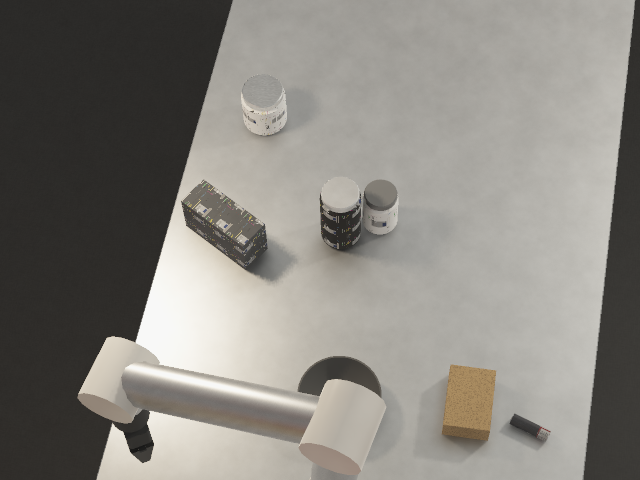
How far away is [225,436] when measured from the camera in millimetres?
2405

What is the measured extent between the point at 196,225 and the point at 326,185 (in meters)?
0.272

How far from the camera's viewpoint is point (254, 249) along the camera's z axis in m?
2.533

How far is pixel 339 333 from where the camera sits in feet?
8.190

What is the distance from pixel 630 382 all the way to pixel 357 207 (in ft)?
4.193

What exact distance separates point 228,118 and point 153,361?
0.827 meters

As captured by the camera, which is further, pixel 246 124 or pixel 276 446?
pixel 246 124

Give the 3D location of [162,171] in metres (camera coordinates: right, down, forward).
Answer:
(-0.435, -0.189, 3.773)

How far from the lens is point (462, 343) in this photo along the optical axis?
248.2 cm

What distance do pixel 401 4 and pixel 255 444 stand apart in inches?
39.73

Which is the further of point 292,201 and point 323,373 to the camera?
point 292,201

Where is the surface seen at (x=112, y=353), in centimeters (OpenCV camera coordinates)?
(-30.4, 16.6, 200.3)

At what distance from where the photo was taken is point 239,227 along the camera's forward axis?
8.201 feet

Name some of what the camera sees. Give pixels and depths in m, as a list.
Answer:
- box [469, 402]: 2.377 m

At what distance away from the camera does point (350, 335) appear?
8.182 feet

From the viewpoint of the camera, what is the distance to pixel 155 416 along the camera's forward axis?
7.958 ft

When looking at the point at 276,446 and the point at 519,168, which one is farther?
the point at 519,168

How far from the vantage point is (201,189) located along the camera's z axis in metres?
2.540
